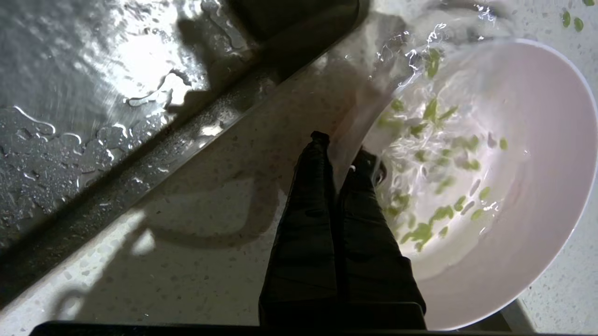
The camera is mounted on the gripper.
Tell me how far it is between the bowl at pixel (x=537, y=140) and the spot at (x=253, y=101). (Unit: millimetres) Reply in plain English.
Answer: Straight-line distance, the bowl at pixel (x=537, y=140) to the spot at (x=253, y=101): 140 millimeters.
What distance separates the spot at (x=343, y=50) from the spot at (x=509, y=69) (millimetres)? Answer in a sentence.
Answer: The 3D distance between the spot at (x=343, y=50) and the spot at (x=509, y=69) comes to 75 millimeters.
How far off is the spot at (x=564, y=143) from whoever took this picture (millimetres)? Answer in a sentence.
Answer: From where the picture was taken, the spot at (x=564, y=143) is about 141 millimeters away.
The spot at (x=469, y=120) from the spot at (x=564, y=143), distance (millimetres)? Answer in a sentence.
Answer: A string stretched from the spot at (x=469, y=120) to the spot at (x=564, y=143) would measure 42 millimeters.
What's the camera's distance to the bowl at pixel (x=537, y=140) (millimetres)? Answer in a sentence.
Answer: The depth of the bowl at pixel (x=537, y=140) is 147 millimeters.
Please report the distance between the lens and the spot at (x=549, y=138). (Unit: millimetres) Answer in a sentence.
Answer: The spot at (x=549, y=138) has a depth from the camera of 144 millimeters.
How far away from the viewer does the spot at (x=509, y=69) sit (millimetres)? Answer in a sentence.
Answer: The image puts the spot at (x=509, y=69) at a depth of 133 millimeters.
